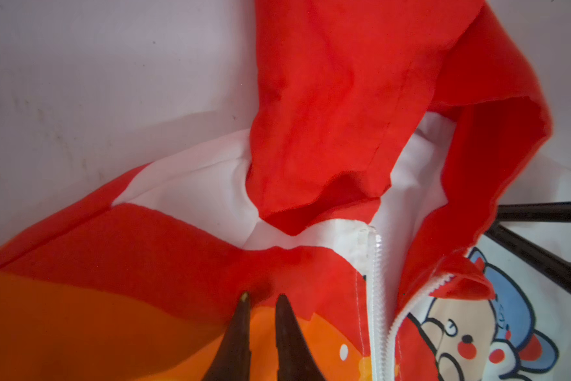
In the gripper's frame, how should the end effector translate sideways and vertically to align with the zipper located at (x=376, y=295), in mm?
78 mm right / 40 mm down.

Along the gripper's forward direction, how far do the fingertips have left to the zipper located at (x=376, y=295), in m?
0.036 m.

